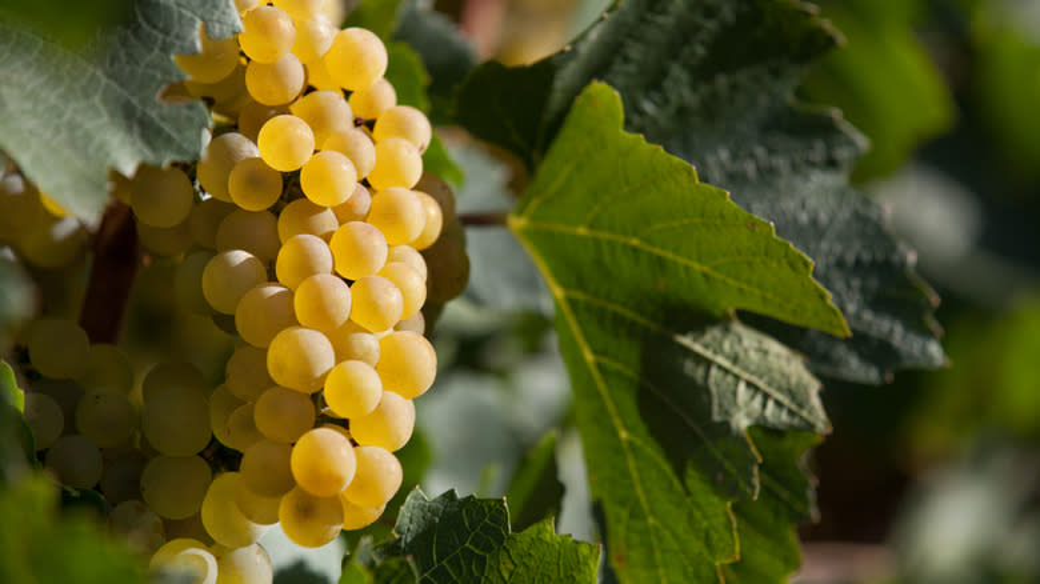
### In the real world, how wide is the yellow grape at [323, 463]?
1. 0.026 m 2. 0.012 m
2

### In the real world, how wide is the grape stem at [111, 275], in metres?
0.009 m

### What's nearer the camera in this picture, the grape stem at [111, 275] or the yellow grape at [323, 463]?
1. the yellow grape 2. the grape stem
1

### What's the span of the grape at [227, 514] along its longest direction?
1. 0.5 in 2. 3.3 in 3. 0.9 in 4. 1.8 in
1

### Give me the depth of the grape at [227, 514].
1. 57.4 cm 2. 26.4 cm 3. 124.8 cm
2

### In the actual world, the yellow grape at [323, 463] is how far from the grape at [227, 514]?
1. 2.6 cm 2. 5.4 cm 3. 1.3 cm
1

